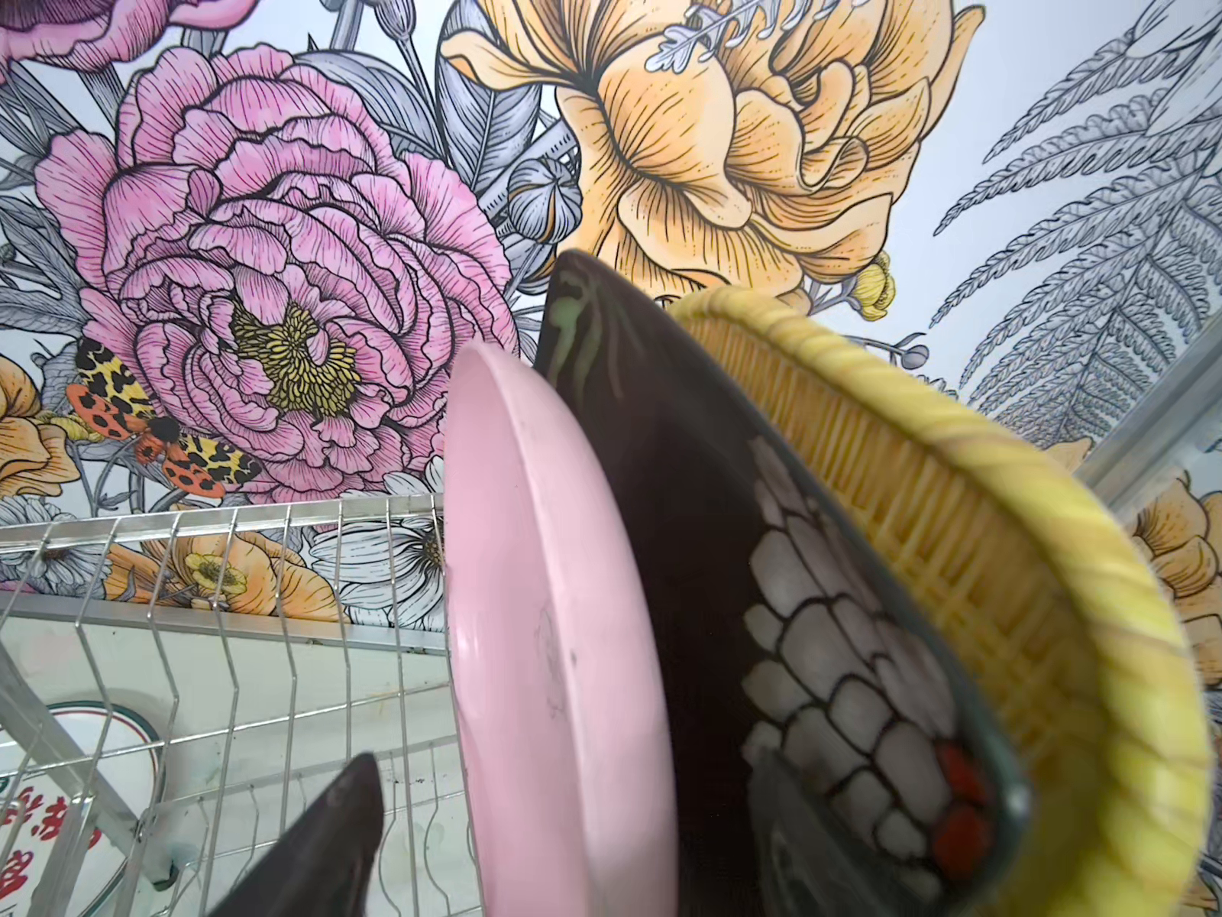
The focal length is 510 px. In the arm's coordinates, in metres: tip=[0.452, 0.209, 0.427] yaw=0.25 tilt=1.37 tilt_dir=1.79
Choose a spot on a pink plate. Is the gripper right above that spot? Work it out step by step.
Pink plate: pixel (594, 842)
Where the gripper would land: (571, 772)
Gap right in the image ~ 0.002 m
Gap up in the image ~ -0.014 m
Image right, in the arm's axes = (cos(yaw), sin(yaw)) = (cos(0.25), sin(0.25)) = (0.969, 0.247)
Image up, in the arm's axes = (-sin(yaw), cos(yaw)) = (-0.247, 0.969)
Move = gap right * image right + gap up * image up = 0.002 * (0.969, 0.247) + (-0.014) * (-0.247, 0.969) = (0.005, -0.013) m
Target = tip + move = (0.452, 0.209) + (0.005, -0.013) = (0.457, 0.196) m
Length of the move = sqrt(0.005**2 + (-0.013)**2) = 0.014 m
Lined up (within 0.02 m)? 0.014 < 0.02, so yes
